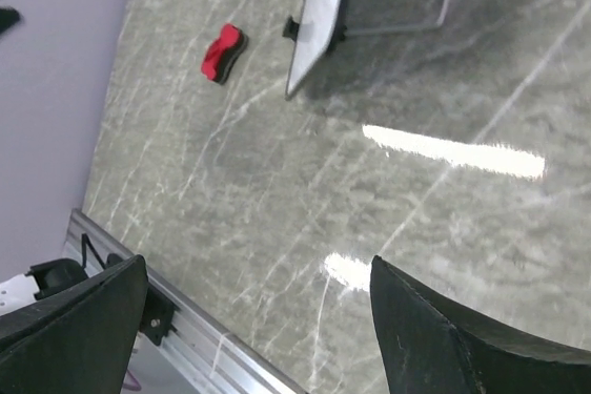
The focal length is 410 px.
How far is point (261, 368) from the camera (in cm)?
46.8
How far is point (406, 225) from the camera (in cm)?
36.5
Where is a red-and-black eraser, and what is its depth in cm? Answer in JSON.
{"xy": [222, 55], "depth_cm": 52.1}
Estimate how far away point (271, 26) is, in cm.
49.4
